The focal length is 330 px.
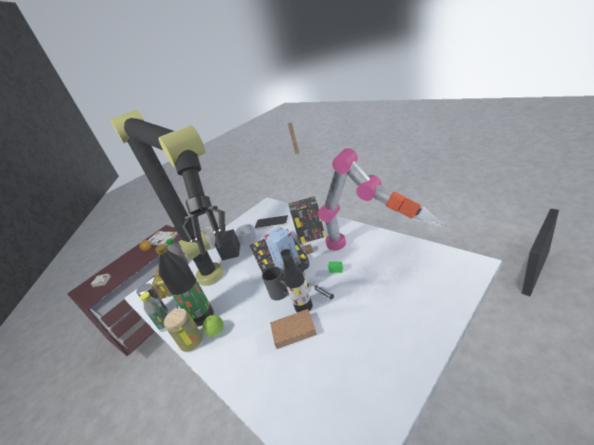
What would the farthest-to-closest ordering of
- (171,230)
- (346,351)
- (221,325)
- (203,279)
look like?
(171,230) > (203,279) > (221,325) > (346,351)

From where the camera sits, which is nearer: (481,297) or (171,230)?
(481,297)

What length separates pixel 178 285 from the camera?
0.990 metres

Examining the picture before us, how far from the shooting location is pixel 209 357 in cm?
97.9

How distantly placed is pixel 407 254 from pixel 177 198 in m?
0.825

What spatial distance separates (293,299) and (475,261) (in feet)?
1.937

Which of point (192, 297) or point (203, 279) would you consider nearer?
point (192, 297)

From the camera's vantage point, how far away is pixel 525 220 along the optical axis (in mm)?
2304

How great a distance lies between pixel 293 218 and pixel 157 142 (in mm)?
571

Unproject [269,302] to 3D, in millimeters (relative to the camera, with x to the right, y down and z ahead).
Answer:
(-93, 272, 1105)

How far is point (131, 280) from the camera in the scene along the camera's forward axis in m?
2.181

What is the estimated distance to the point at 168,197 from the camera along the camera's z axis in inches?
43.68

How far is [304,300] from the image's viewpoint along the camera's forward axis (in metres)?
1.003

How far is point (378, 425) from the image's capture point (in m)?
0.720

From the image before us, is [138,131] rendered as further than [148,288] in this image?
No

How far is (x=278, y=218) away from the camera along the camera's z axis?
152.8 cm

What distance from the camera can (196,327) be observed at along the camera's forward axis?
3.329ft

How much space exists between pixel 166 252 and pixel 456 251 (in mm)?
929

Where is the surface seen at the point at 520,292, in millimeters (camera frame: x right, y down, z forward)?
(1260, 395, 1838)

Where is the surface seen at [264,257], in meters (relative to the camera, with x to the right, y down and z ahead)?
(-0.130, 0.137, 1.281)

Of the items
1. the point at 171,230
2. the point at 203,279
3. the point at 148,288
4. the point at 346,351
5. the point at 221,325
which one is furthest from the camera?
the point at 171,230

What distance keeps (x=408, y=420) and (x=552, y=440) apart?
102.1 centimetres

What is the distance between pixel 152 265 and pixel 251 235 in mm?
1193
